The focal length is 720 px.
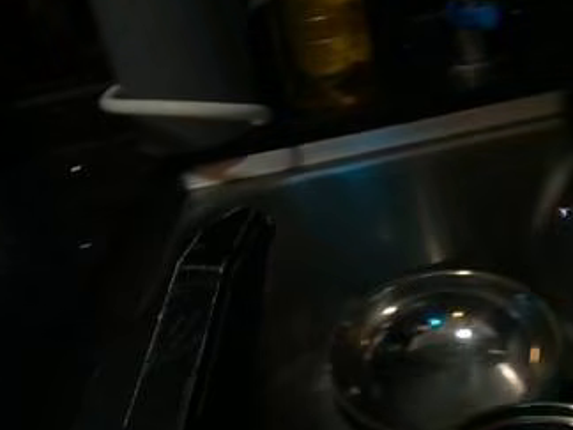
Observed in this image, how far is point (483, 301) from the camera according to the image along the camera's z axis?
54.3 cm

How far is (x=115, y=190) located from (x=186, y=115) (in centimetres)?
7.4

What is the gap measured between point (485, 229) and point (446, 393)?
132 mm

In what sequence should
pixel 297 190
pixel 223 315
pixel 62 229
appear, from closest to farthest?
pixel 223 315 → pixel 62 229 → pixel 297 190

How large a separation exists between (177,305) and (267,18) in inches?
21.48

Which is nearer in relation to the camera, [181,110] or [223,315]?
[223,315]

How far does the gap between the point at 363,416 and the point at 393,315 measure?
0.283 feet

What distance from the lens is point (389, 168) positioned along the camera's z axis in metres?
0.559

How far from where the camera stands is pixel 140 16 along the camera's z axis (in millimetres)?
530

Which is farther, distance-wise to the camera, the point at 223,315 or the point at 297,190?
the point at 297,190

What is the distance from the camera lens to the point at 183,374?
0.234 feet

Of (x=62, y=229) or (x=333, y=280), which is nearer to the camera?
(x=62, y=229)

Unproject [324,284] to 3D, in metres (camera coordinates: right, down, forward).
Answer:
(0.030, 0.053, 0.569)

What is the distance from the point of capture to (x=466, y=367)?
52.5 centimetres

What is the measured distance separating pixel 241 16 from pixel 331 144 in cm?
12.3

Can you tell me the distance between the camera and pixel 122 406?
0.069 meters

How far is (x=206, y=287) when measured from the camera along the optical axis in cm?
8.1

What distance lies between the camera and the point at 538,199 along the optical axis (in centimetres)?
54.9

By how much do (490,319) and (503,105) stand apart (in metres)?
0.166

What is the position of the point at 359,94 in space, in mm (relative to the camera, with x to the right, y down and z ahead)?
(62, -102, 602)

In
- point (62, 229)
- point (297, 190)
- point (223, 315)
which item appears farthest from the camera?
point (297, 190)

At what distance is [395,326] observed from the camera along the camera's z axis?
1.798 ft

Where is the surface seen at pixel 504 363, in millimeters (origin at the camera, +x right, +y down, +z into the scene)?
(157, 107, 514)
